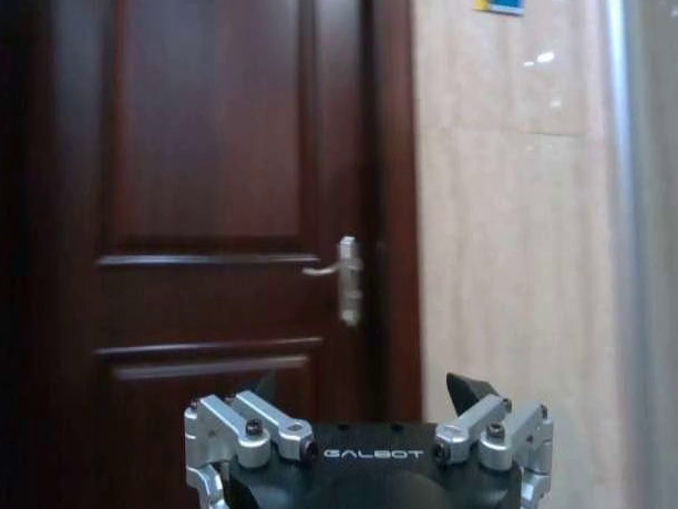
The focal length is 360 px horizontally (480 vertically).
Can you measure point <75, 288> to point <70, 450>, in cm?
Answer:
22.4 centimeters
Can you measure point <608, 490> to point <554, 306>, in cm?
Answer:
30.6 centimeters
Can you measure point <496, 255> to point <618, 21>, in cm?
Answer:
48.7 centimeters
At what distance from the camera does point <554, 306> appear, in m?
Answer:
0.736 meters
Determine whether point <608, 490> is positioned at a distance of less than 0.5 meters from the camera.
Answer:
no
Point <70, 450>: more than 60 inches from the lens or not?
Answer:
no
